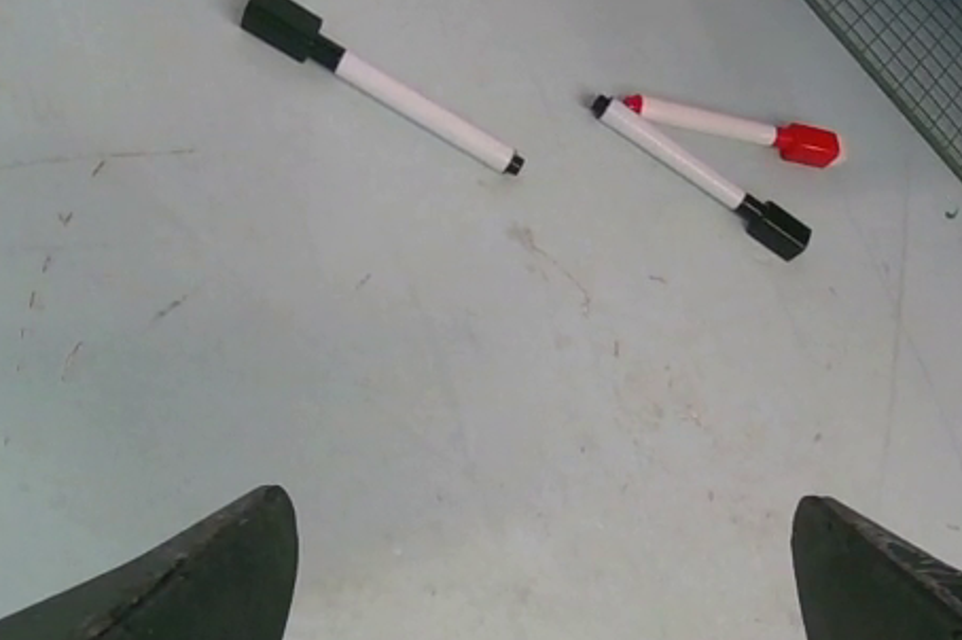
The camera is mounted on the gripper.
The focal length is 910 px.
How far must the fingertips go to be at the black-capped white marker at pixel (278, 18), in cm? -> The gap is 22.4 cm.
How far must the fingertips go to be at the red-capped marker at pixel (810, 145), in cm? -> The gap is 30.0 cm.
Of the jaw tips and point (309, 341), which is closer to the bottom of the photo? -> The jaw tips are closer to the bottom edge than point (309, 341).
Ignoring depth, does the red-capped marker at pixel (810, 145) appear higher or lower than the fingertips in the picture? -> In the picture, the red-capped marker at pixel (810, 145) appears higher than the fingertips.
